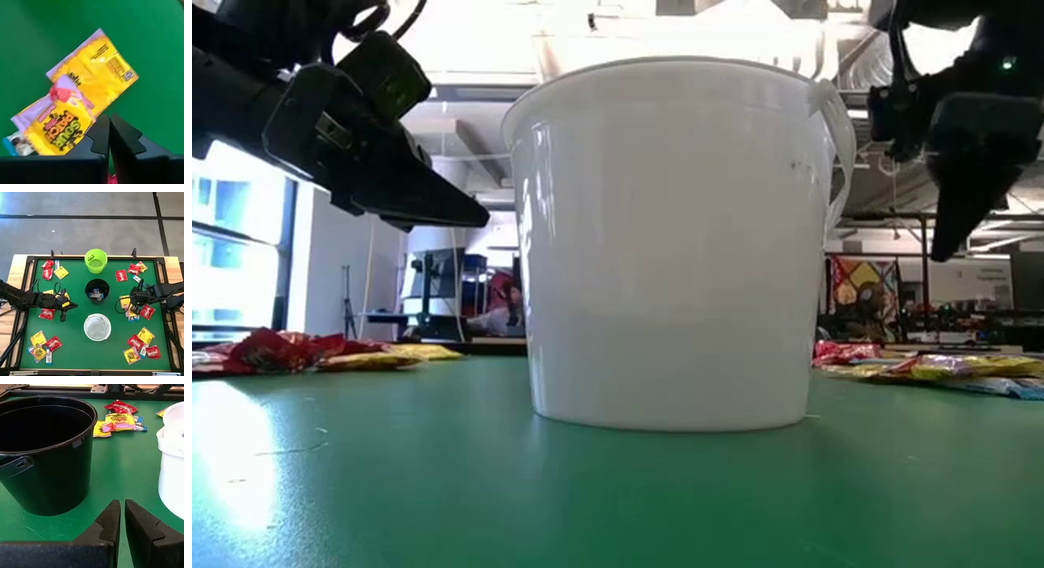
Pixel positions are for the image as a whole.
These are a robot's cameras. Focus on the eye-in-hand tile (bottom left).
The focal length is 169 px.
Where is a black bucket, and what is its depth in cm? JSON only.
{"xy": [34, 452], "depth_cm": 14.0}
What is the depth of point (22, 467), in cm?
14.7
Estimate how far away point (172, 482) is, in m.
0.204
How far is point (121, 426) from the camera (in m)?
0.389
